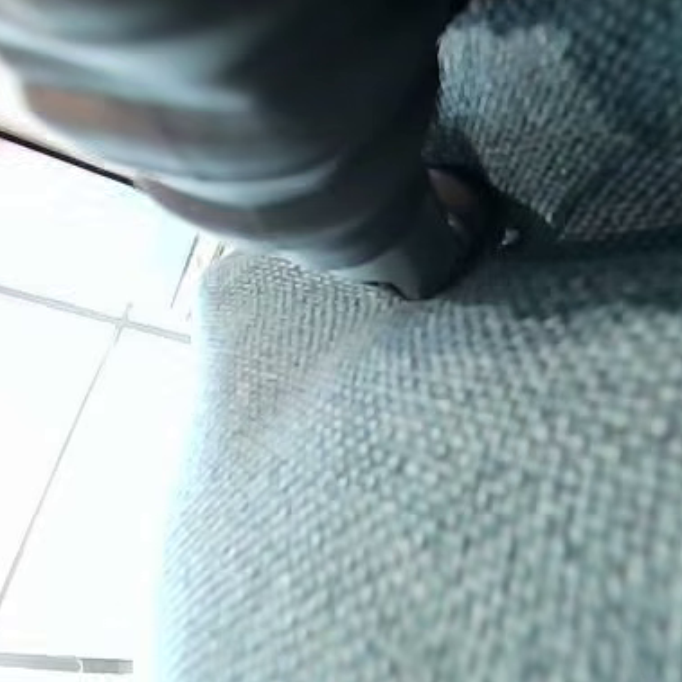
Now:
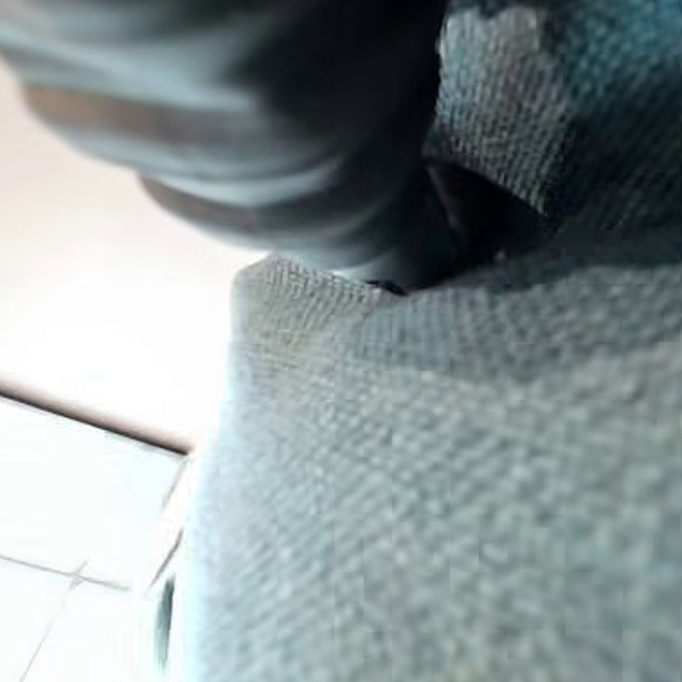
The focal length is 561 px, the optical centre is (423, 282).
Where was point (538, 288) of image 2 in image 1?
moved
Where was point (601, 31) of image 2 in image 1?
moved
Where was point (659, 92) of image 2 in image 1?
moved
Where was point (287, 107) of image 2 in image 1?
on the gripper
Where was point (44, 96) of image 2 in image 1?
on the gripper
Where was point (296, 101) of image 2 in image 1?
on the gripper
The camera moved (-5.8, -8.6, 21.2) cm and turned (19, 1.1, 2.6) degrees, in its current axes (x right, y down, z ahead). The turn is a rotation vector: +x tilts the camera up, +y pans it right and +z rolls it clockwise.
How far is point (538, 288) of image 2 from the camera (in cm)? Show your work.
Match in image 1: it moved, so can't triangulate
Depth by eye ≈ 8.2 cm
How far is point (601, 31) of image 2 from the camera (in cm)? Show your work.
Match in image 1: it moved, so can't triangulate
Depth by eye ≈ 7.7 cm
